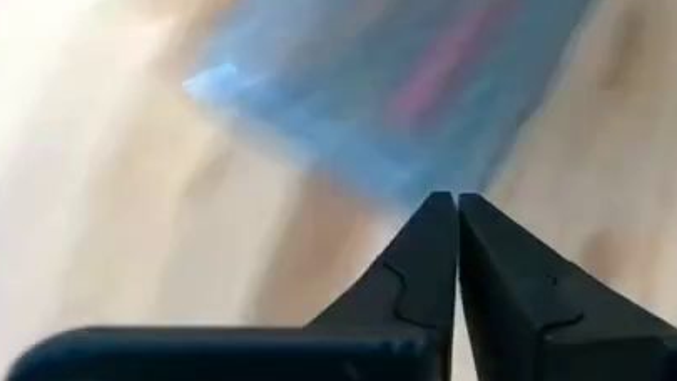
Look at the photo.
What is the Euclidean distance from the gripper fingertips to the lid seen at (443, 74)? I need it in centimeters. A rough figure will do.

About 12 cm.

